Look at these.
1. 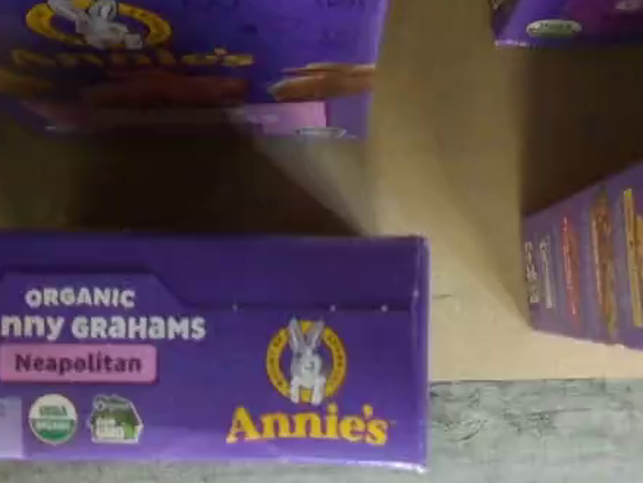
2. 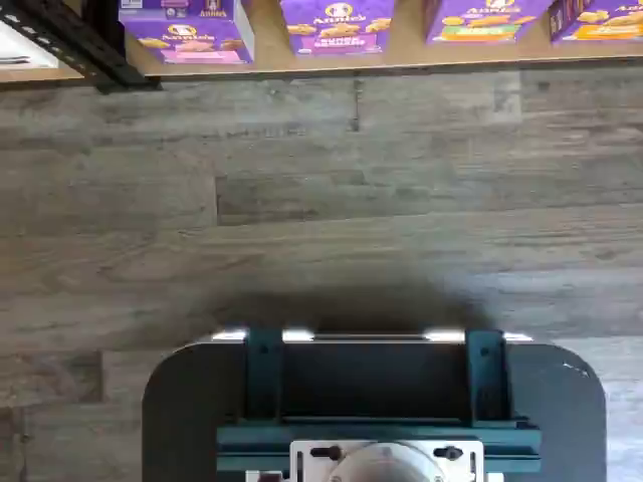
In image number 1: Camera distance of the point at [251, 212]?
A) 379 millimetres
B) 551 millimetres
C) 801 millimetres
A)
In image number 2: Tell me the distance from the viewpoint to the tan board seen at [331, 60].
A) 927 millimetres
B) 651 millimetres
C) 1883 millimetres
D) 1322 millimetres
A)
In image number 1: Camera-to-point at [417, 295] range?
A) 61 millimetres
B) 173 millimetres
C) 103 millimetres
B)
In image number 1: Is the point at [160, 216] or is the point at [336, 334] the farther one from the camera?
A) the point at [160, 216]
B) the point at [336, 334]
A)
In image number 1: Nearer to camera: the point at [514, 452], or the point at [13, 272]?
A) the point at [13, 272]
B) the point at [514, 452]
A)
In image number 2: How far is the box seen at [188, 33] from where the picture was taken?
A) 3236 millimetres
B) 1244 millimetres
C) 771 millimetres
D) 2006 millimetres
C)
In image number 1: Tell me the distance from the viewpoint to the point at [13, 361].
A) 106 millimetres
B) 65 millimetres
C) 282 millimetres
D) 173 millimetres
D)
